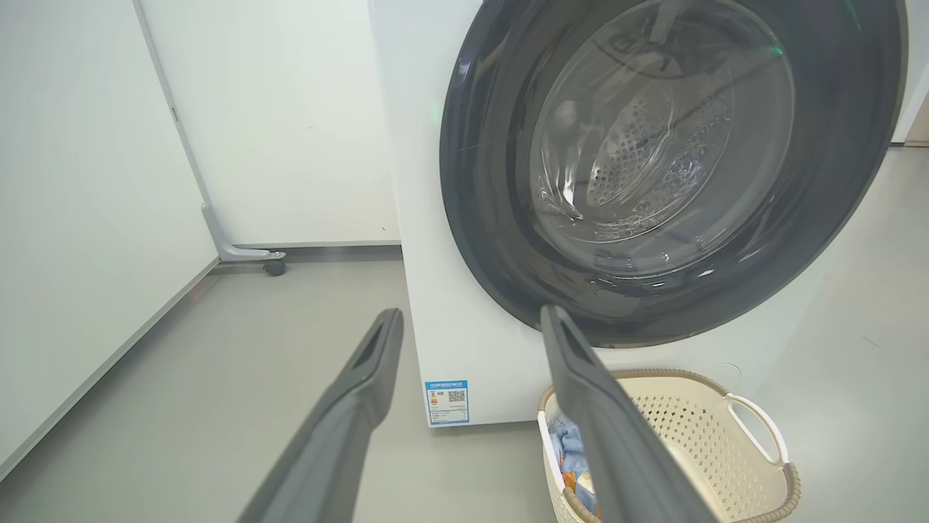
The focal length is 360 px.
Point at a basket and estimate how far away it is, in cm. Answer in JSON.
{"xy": [746, 481], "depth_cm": 46.9}
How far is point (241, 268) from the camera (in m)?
1.160
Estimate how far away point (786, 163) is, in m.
0.394
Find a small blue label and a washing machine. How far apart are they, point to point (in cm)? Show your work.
Small blue label: pixel (446, 393), depth ≈ 57.3 cm
Washing machine: pixel (640, 140), depth ≈ 42.5 cm
Offset across the image ≈ 42.5 cm
Depth offset = 57.3 − 42.5 = 14.8 cm
Distance = √(offset across the image² + depth offset²) = √(42.5² + 14.8²) = 45.0 cm
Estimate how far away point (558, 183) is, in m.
0.438
